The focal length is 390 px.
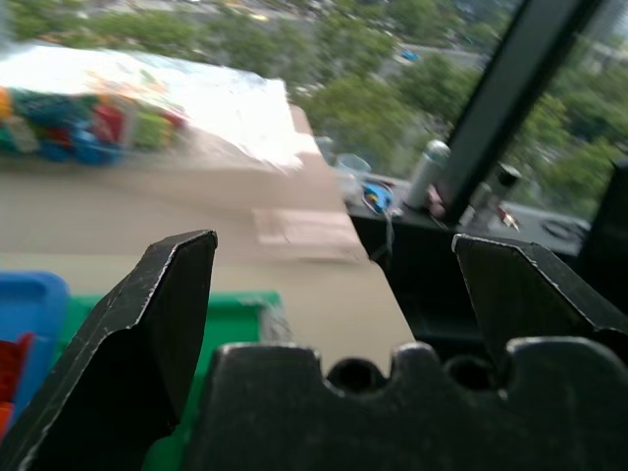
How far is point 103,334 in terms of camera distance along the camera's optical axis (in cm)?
5.8

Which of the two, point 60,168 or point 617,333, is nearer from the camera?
point 617,333

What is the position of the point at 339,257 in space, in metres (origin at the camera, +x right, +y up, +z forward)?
(0.034, -0.026, 0.436)

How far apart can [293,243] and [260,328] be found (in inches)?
5.58

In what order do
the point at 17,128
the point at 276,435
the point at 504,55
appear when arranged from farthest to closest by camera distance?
the point at 504,55
the point at 17,128
the point at 276,435

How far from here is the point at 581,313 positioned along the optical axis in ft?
0.198

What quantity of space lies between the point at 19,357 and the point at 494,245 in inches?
10.37

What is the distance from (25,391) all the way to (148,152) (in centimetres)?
32.8

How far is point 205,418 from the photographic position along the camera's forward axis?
45 mm

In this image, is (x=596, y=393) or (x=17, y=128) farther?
(x=17, y=128)

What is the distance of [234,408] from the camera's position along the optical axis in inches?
1.81

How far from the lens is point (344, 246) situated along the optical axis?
1.489ft

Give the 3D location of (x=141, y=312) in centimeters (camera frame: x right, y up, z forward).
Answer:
(-2.6, -1.2, 6.0)

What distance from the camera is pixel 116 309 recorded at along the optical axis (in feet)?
0.201

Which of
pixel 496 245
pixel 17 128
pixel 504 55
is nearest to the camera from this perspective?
pixel 496 245

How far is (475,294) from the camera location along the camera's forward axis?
9.3 centimetres

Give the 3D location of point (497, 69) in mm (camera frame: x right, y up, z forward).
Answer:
(404, 357, 826)

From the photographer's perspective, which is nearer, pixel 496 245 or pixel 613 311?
pixel 613 311

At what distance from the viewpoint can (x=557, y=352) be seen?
5.3 cm

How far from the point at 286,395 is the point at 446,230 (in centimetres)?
80.0

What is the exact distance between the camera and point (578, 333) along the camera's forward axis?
0.061 m
